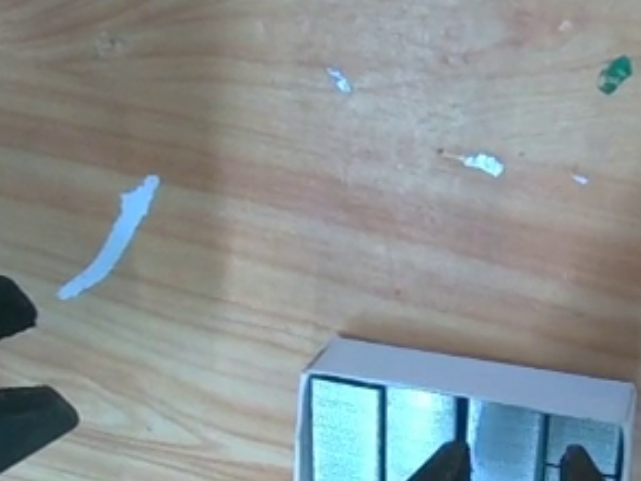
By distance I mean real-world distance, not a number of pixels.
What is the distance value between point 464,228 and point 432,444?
36 mm

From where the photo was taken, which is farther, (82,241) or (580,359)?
(82,241)

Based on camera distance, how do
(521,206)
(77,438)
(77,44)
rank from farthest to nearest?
(77,438)
(77,44)
(521,206)

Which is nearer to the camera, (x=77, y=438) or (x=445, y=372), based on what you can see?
(x=445, y=372)

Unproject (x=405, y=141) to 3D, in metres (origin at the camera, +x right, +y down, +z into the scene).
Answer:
(0.014, -0.016, 0.155)

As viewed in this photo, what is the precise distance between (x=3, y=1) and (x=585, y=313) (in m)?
0.109

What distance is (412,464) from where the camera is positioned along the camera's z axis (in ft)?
0.517

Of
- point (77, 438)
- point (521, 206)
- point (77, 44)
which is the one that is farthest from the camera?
point (77, 438)

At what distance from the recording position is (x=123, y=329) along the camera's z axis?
189 mm

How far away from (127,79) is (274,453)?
7.2 cm

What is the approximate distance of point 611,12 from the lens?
136 mm

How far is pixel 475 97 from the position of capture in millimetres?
148

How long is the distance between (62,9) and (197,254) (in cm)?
4.5

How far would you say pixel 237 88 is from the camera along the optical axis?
16.4cm

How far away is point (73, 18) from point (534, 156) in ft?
0.260

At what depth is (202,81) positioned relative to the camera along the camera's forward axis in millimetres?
166

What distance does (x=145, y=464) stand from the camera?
19.9cm

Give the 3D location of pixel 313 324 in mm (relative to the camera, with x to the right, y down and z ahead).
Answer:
(-1, 15, 173)

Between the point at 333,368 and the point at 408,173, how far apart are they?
0.114ft

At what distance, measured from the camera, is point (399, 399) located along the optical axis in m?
0.155

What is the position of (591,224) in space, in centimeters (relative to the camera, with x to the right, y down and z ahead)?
(4.3, -0.3, 14.7)

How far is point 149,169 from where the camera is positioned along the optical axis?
0.575 feet

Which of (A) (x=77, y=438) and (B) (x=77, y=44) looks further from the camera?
(A) (x=77, y=438)
